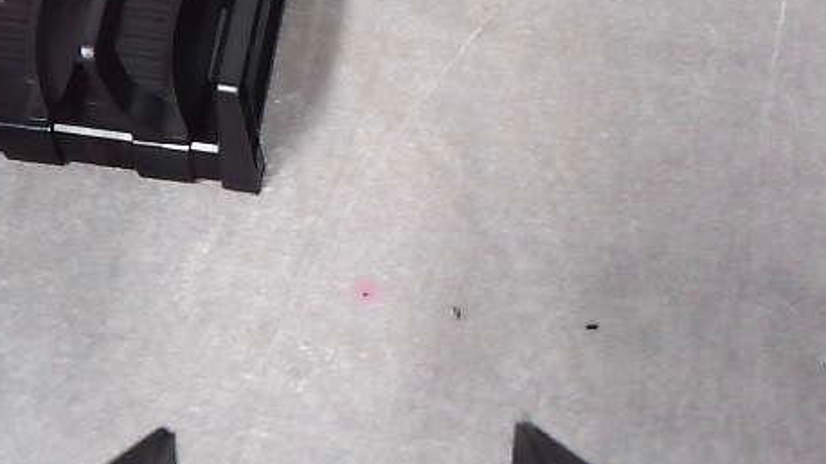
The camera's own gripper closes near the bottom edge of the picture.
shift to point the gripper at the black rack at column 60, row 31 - 4.4 inches left, 1.5 inches up
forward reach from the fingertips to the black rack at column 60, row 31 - 9.1 inches
